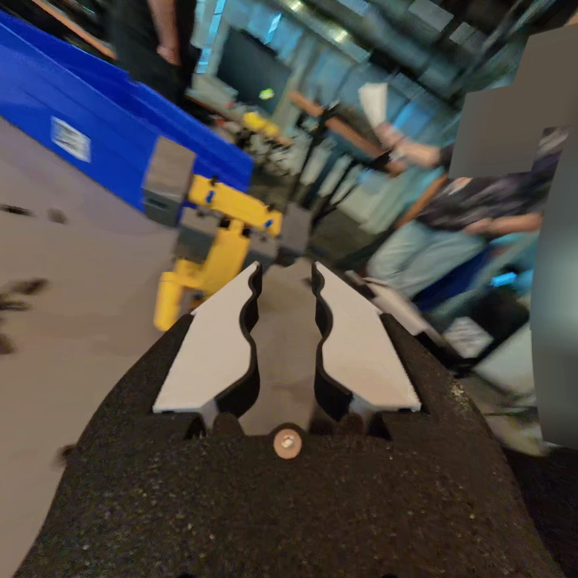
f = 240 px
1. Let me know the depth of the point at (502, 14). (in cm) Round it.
~274cm.
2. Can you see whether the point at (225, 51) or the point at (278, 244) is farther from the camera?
The point at (225, 51).
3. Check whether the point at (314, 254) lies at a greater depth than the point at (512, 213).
Yes.
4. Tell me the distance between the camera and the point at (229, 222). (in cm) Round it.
~19cm.
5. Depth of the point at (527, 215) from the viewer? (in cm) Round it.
~115cm.
